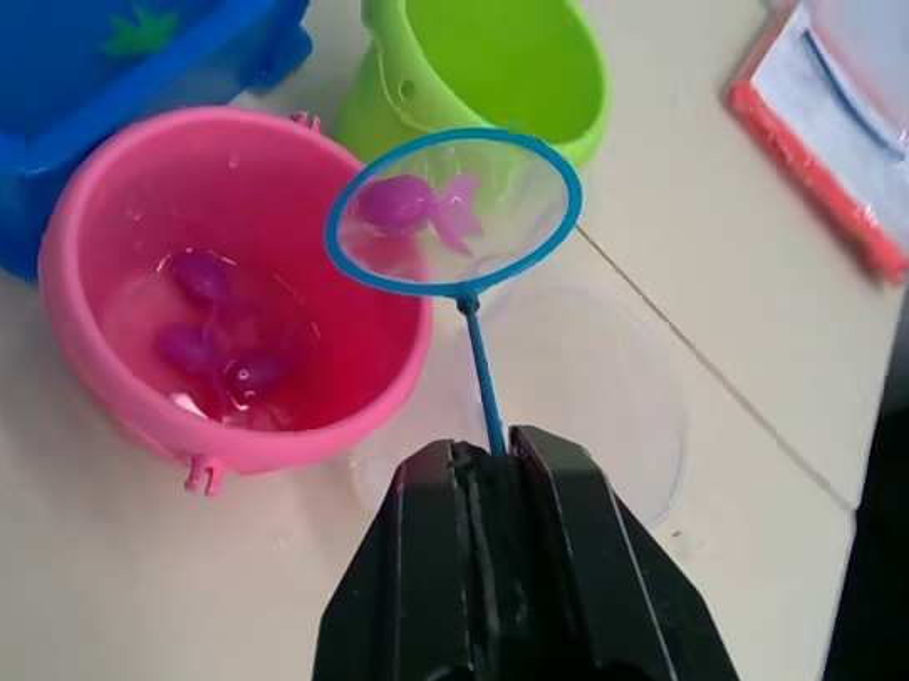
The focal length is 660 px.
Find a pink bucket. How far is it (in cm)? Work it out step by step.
Pixel: (104, 235)
Edges: (140, 122), (318, 461)
Size in the image = √((318 - 140)² + (461 - 122)²) = 383 px
Actual size ≈ 10.8 cm
Depth = focal length × actual size / size in the image = 660 × 10.8 / 383 = 18.6 cm
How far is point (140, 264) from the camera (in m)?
0.230
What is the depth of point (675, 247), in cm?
41.8
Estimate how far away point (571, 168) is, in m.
0.188
